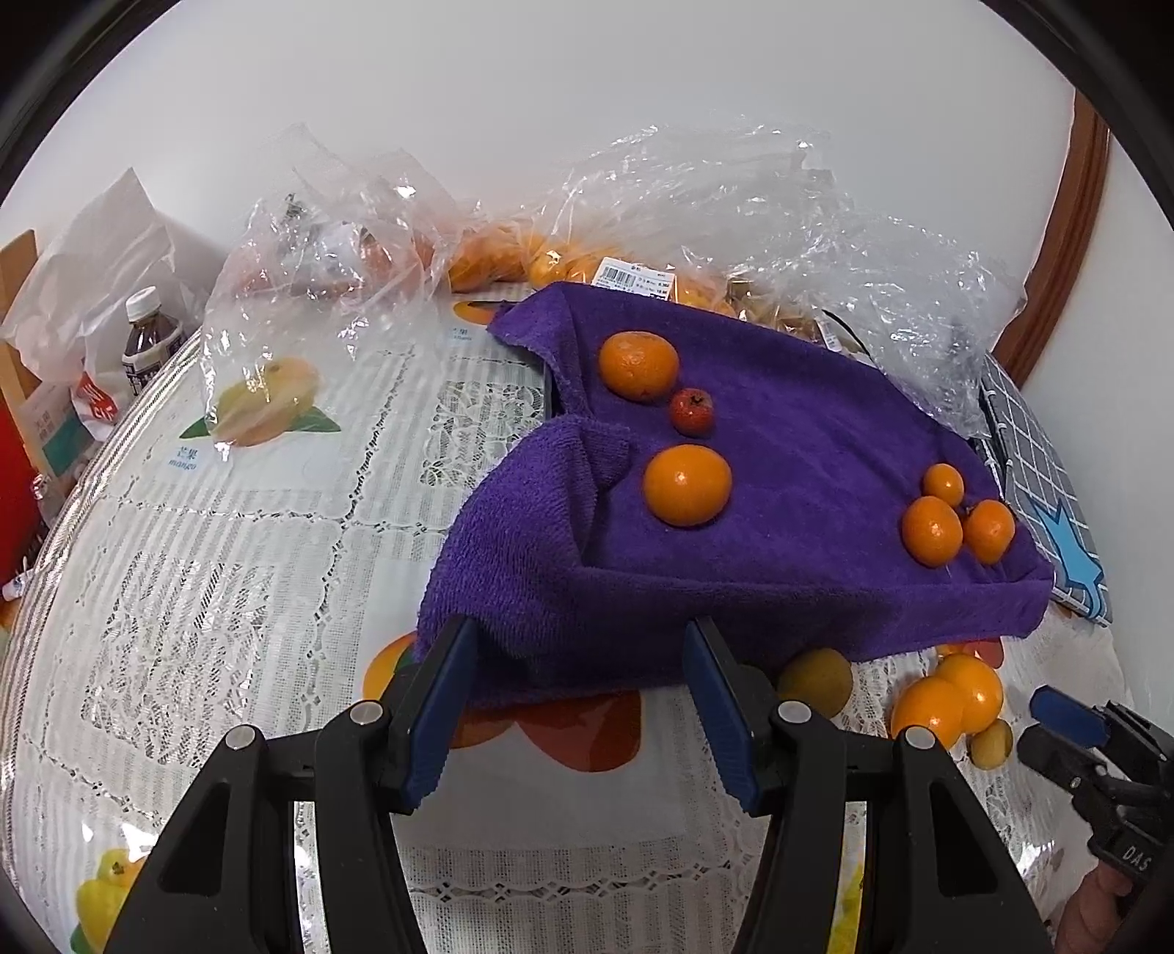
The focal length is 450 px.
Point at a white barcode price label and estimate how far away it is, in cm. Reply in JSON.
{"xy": [613, 273], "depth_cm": 30.7}
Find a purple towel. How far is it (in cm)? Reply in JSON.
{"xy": [585, 591], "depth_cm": 11.3}
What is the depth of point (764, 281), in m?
0.33
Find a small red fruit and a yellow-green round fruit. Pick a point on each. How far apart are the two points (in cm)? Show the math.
Small red fruit: at (690, 409), depth ≈ 20.7 cm
Yellow-green round fruit: at (817, 677), depth ≈ 12.4 cm
Gap across the image ≈ 10.5 cm
Depth gap = 20.7 - 12.4 = 8.3 cm
Distance = sqrt(gap across the image^2 + depth gap^2) = sqrt(10.5^2 + 8.3^2) = 13.4 cm
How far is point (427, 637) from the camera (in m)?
0.12
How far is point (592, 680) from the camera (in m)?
0.13
